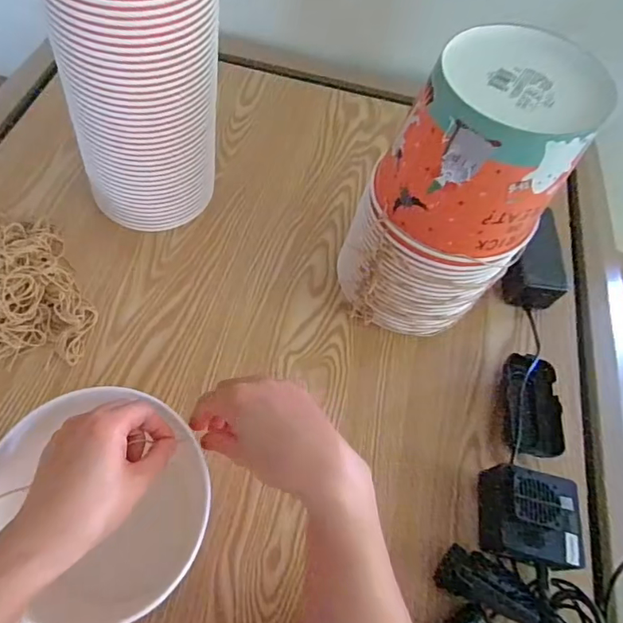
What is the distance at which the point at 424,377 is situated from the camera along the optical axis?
57.1 cm

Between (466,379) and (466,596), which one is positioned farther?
(466,379)

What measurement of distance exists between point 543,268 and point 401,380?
22.0 cm

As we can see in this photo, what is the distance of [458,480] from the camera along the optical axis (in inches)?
20.55

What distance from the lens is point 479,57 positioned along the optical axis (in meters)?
0.41

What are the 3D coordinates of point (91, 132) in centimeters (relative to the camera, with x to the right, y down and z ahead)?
(-24.0, -19.5, 49.3)

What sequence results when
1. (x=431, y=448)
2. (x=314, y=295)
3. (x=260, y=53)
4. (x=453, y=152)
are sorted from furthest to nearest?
1. (x=260, y=53)
2. (x=314, y=295)
3. (x=431, y=448)
4. (x=453, y=152)

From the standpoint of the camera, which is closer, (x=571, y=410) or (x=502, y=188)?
(x=502, y=188)

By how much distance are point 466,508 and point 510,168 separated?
1.056 ft

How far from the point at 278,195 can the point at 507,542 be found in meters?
0.47

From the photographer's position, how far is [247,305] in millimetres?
577

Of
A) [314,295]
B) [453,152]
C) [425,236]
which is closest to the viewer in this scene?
[453,152]

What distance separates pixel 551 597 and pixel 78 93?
64.7cm

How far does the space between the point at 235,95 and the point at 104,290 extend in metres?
0.39

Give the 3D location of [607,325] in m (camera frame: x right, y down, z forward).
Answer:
(0.354, 0.015, 0.662)

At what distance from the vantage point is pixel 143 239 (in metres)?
0.59

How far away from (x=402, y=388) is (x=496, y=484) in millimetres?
126

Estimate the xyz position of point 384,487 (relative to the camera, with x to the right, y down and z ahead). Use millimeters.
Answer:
(68, 174, 503)

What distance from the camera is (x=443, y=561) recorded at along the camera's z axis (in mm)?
474

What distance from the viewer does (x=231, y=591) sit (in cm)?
43.0

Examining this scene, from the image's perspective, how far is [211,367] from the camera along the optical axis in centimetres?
52.8

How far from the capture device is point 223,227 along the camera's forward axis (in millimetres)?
619

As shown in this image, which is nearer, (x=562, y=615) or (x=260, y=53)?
(x=562, y=615)
